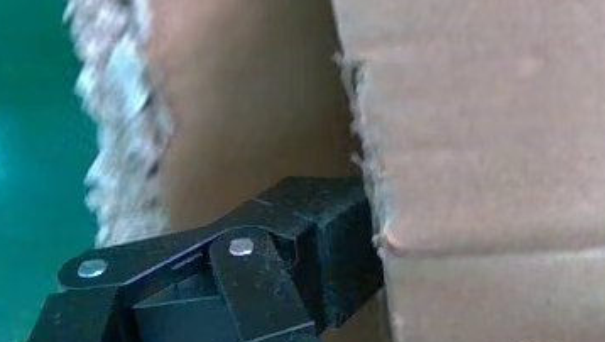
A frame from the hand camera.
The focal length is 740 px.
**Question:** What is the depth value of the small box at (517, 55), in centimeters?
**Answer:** 11.4 cm

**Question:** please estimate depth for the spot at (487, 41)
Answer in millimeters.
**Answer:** 115 mm

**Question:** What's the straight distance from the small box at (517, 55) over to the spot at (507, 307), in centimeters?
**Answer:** 4.5 cm

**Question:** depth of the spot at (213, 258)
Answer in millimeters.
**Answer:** 125 mm

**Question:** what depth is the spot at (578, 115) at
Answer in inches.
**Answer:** 4.5 in

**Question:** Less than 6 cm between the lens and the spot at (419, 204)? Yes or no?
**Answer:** No

